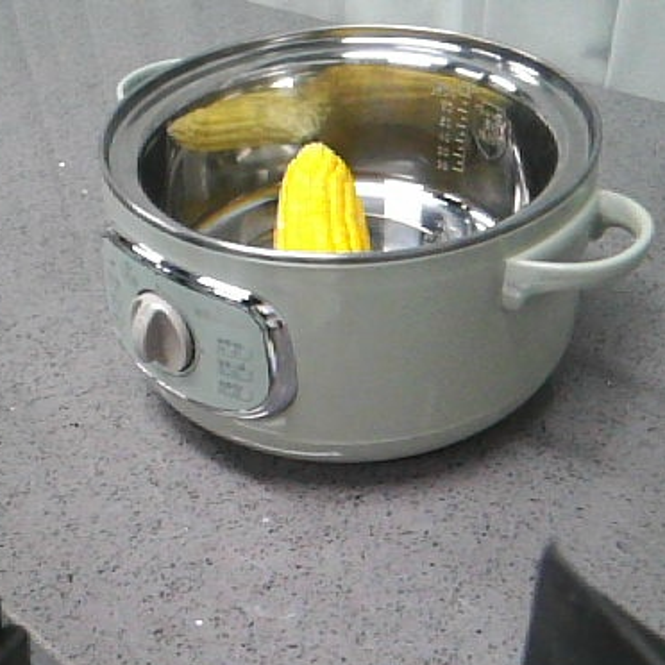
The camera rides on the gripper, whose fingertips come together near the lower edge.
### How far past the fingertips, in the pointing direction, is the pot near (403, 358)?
26.2 centimeters.

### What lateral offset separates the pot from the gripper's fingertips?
Right 5.9 centimeters.

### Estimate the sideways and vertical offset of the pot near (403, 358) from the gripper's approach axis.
Right 5.9 centimeters / down 4.1 centimeters.

